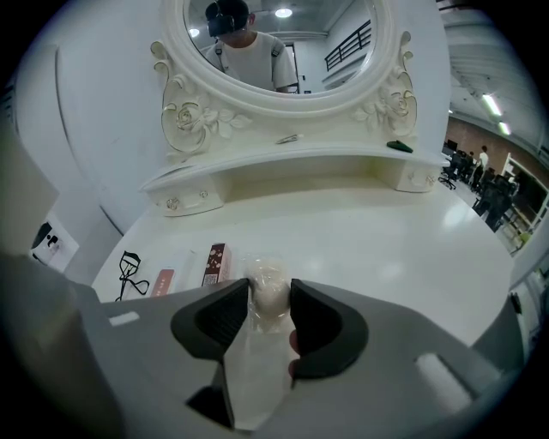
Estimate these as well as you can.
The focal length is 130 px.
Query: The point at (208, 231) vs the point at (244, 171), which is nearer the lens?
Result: The point at (208, 231)
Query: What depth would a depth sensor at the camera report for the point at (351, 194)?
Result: 0.234 meters
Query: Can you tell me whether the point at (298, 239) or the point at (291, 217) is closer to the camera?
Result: The point at (298, 239)
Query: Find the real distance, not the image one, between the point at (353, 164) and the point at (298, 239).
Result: 0.271 meters
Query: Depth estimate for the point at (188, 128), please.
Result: 0.226 meters
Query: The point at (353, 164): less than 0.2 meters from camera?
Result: No
